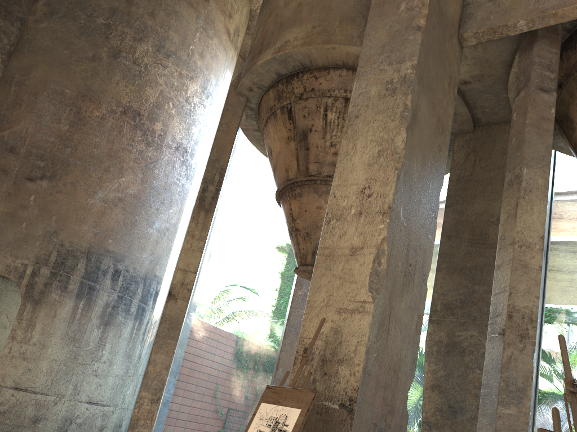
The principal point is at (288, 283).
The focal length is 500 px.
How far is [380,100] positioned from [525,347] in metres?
2.65

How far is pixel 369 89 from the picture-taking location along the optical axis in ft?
15.3

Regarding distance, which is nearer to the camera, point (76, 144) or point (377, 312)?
point (377, 312)

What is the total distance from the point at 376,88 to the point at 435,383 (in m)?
4.29

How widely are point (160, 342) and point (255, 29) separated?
544 cm

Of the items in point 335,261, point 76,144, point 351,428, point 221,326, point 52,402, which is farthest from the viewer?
point 221,326

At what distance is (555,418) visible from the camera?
2.53 metres

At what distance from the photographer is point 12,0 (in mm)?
9678

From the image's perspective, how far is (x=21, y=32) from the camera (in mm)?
9823

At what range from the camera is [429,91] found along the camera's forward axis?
15.6ft

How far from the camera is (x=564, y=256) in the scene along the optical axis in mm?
40098

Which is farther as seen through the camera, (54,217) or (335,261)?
(54,217)

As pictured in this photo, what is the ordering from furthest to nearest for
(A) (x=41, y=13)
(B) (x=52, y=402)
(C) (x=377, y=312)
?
(A) (x=41, y=13) > (B) (x=52, y=402) > (C) (x=377, y=312)

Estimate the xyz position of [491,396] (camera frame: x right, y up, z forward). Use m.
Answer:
(1.87, -1.05, 4.57)

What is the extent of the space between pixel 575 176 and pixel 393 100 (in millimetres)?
18915

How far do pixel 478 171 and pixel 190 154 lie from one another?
630cm

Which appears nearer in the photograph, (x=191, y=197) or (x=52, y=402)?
(x=52, y=402)

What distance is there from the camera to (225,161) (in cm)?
800

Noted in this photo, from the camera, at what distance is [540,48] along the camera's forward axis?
18.0 ft

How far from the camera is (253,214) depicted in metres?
25.3

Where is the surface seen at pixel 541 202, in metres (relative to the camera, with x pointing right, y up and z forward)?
(2.56, 0.81, 5.02)

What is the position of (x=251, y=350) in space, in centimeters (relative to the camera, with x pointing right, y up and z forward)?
(-283, -518, 3801)

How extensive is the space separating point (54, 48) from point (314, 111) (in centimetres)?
567
